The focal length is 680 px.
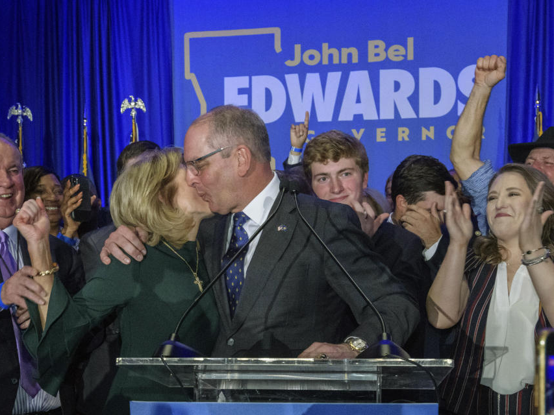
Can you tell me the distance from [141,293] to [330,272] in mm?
643

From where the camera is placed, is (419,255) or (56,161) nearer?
(419,255)

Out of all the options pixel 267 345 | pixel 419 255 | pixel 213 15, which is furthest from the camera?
pixel 213 15

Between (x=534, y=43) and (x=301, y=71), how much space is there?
1.92 metres

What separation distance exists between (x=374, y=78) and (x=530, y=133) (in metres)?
1.34

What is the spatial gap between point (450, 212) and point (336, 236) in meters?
0.49

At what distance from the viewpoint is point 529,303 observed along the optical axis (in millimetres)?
2364

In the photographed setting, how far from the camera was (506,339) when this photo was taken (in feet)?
7.70

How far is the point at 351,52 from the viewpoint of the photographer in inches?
232

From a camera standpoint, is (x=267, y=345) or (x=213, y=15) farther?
(x=213, y=15)

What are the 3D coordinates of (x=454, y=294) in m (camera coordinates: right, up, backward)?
(0.64, -0.31, -2.47)

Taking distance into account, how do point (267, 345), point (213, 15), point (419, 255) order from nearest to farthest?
1. point (267, 345)
2. point (419, 255)
3. point (213, 15)

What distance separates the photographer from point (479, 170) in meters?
3.00

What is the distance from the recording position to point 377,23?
5864 millimetres

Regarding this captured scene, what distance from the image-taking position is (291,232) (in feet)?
7.54

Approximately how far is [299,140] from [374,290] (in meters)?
1.98

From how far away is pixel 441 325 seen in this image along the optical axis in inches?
99.4

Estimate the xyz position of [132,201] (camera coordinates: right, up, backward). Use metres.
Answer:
(-0.51, 0.02, -2.43)

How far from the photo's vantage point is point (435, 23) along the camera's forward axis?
5.75m

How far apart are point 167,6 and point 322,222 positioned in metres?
4.70

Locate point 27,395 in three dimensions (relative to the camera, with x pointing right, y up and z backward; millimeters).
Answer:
(-1019, -768, -2788)

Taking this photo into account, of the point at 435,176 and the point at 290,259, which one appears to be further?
the point at 435,176

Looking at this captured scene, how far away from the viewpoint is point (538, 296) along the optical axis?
236 centimetres
